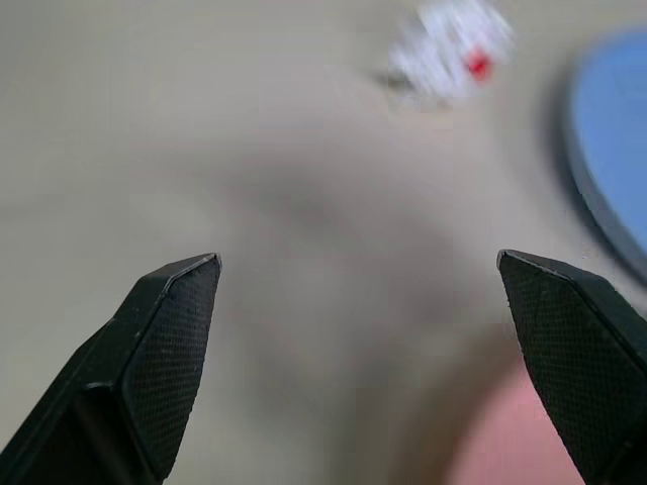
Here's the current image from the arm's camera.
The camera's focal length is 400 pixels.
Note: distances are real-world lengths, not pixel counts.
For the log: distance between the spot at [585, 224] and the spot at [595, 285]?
123 mm.

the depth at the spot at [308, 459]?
115 mm.

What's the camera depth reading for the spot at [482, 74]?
199 mm.

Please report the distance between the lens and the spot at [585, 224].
173 mm.

